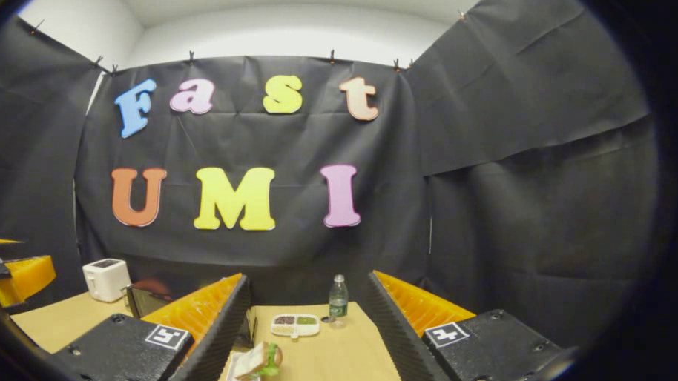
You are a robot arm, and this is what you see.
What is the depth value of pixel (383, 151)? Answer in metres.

roughly 1.147 metres

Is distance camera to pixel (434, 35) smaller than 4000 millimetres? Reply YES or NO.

YES

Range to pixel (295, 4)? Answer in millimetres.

roughly 1611 millimetres

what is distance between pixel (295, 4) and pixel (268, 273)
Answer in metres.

roughly 2.557 metres

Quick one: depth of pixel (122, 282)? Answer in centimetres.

roughly 60.3 centimetres

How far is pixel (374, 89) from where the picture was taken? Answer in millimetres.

roughly 1211 millimetres

